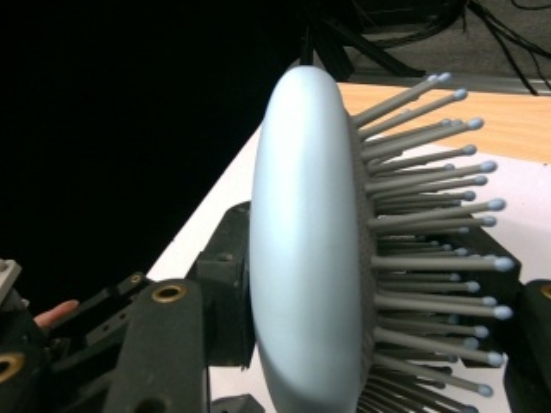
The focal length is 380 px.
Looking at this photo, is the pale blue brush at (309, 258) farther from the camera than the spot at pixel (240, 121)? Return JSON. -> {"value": false}
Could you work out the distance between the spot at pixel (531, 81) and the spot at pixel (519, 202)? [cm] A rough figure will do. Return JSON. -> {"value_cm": 107}
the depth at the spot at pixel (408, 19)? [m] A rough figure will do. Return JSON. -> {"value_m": 1.53}
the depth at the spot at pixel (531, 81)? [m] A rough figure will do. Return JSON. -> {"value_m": 1.11}
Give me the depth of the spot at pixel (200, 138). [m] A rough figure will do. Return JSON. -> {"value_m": 1.35}
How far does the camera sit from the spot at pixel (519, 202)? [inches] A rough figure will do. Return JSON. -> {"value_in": 12}
